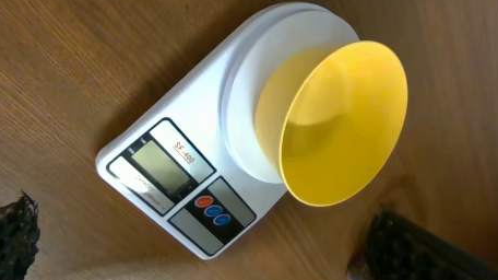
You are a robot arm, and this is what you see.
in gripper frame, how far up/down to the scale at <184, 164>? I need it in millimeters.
The gripper should go 88mm down.
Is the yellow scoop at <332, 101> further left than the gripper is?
no
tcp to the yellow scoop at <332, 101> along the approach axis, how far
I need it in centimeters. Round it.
Roughly 19cm.
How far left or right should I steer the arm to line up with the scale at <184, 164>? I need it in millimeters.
That's 18mm left.
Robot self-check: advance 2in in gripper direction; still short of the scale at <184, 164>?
yes
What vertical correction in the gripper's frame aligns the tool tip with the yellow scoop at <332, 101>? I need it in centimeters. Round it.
Go 6cm down.
